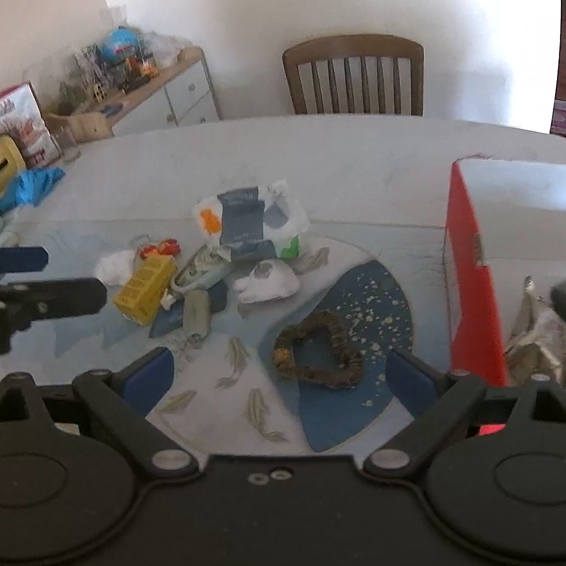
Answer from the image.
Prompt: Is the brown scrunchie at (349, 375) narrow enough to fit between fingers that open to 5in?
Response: yep

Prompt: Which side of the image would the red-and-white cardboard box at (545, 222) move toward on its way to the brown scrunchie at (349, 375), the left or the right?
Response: left

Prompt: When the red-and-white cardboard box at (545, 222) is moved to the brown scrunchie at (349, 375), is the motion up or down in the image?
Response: down

